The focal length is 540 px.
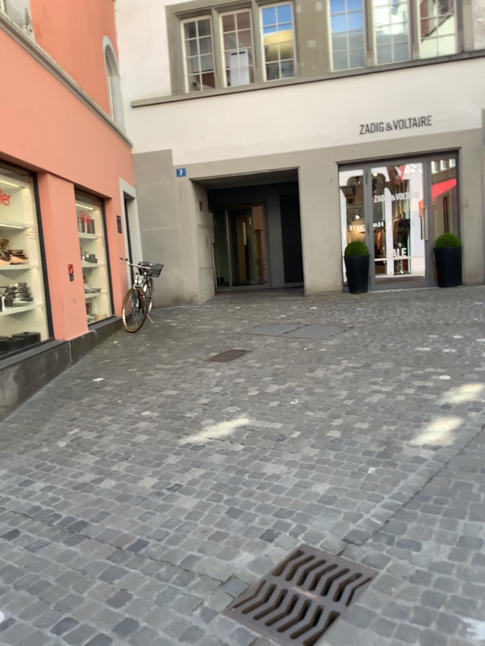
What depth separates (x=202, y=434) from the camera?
149 inches

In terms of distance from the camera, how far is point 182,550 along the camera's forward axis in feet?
7.93

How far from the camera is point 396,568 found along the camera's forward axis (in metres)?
2.15

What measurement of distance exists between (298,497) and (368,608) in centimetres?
86

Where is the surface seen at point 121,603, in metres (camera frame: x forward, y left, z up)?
(2.09, 0.48, -1.10)

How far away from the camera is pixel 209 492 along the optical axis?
9.64ft

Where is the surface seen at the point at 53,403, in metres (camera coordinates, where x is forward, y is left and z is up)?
(4.78, 1.70, -0.74)

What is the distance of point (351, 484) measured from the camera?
2852 mm

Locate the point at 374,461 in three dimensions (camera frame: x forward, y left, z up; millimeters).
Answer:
(3082, -750, -810)

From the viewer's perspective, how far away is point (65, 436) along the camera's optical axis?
3.99 metres

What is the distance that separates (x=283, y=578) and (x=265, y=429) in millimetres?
1602

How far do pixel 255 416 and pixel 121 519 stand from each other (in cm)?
150

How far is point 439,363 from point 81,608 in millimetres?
3750

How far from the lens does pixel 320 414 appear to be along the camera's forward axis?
3928 millimetres

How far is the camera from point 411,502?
8.59 ft

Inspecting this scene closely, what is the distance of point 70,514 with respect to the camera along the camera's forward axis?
283cm

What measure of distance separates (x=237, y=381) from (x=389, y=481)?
2.28 meters
